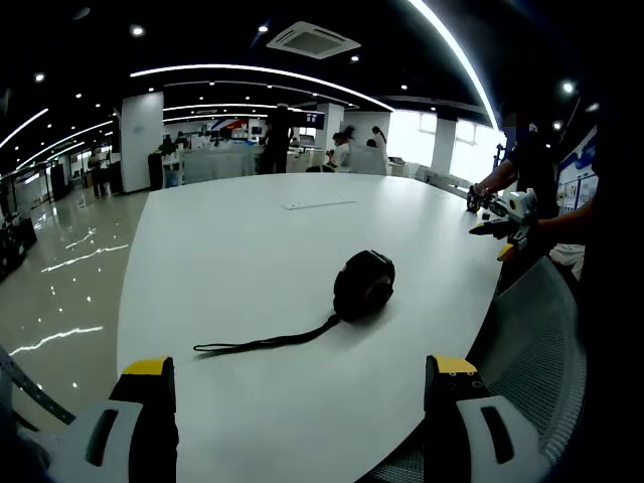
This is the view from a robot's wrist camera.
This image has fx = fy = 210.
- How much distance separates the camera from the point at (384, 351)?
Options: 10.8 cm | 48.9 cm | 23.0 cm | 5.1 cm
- 23.0 cm
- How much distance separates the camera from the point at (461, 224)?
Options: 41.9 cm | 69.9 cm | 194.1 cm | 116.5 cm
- 69.9 cm
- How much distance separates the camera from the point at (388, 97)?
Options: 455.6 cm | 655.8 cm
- 455.6 cm
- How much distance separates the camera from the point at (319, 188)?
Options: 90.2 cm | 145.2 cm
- 90.2 cm
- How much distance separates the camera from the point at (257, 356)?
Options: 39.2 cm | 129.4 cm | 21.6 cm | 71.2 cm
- 21.6 cm
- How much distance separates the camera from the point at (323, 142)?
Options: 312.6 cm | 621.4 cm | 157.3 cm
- 621.4 cm
